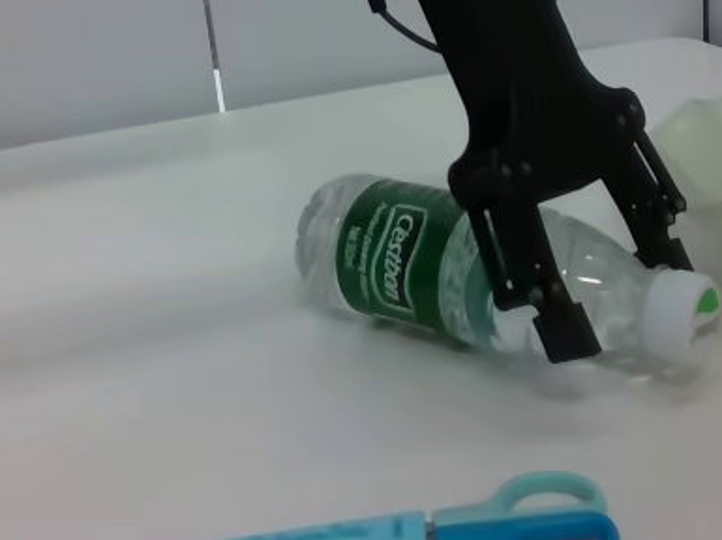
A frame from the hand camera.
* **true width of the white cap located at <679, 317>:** 0.03 m
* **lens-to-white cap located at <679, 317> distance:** 0.40 m
